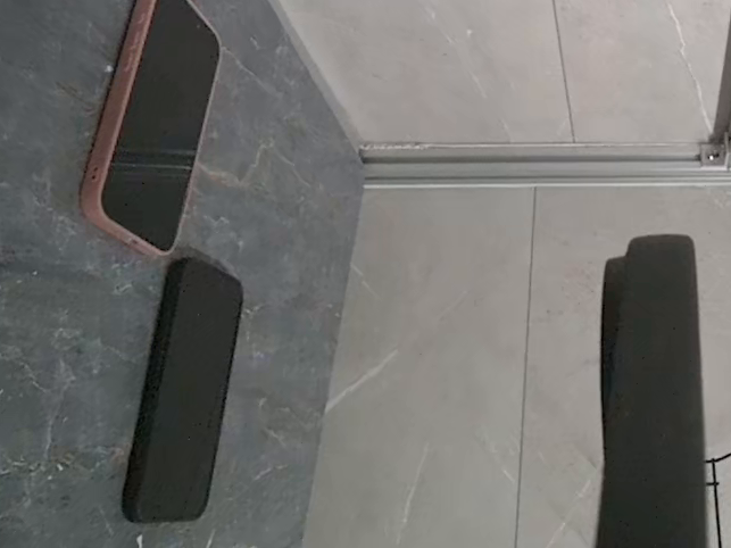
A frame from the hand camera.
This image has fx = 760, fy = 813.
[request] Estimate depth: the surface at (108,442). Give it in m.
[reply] The surface at (108,442) sits about 0.510 m away.
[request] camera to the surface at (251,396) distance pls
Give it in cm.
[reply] The camera is 65.8 cm from the surface at (251,396).
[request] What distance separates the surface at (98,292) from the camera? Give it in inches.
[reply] 19.6 in, roughly.
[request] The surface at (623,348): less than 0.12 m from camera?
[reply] yes
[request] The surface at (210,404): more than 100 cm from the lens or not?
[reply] no
